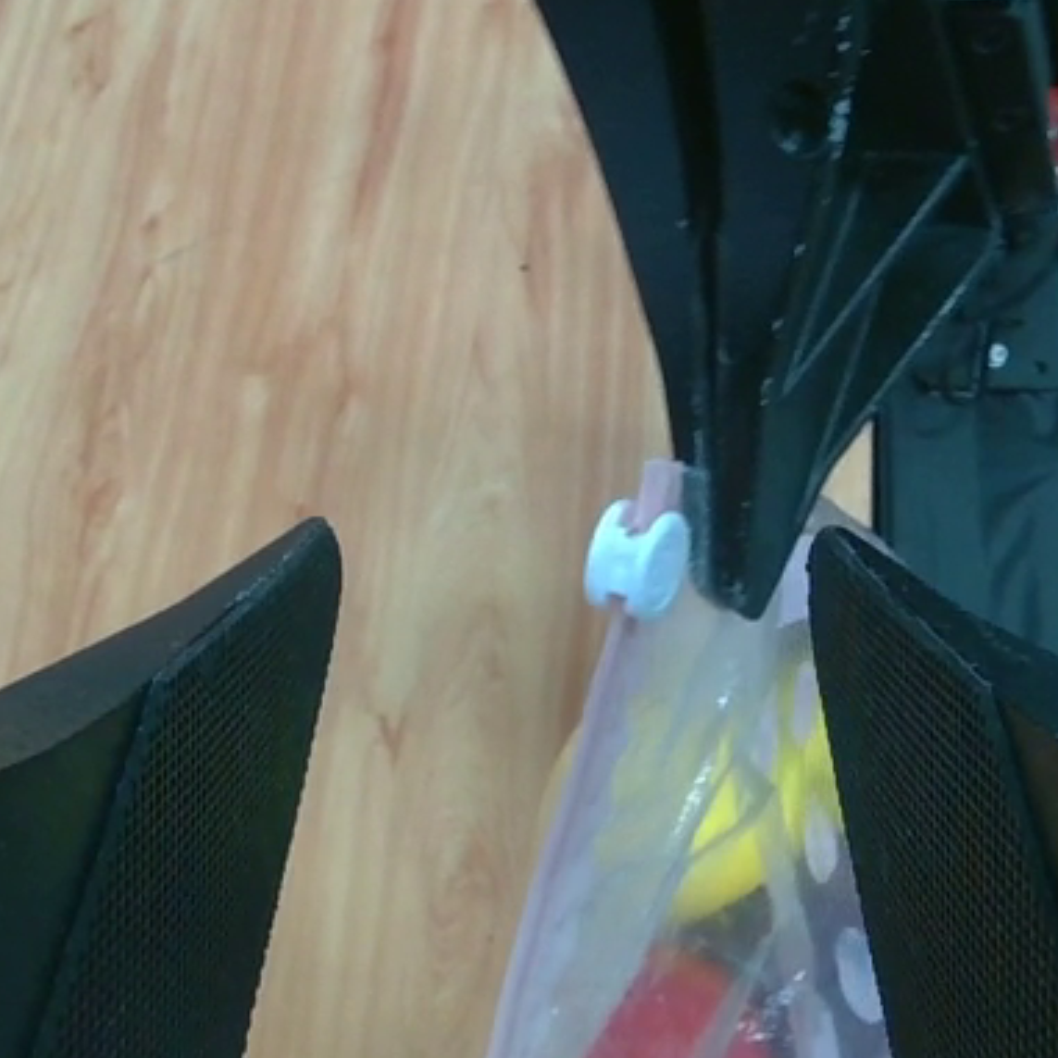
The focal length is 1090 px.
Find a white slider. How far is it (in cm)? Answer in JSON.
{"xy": [637, 570], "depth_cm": 15.9}
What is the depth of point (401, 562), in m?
0.495
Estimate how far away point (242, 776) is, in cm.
10.7
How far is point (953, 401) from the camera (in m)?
0.489
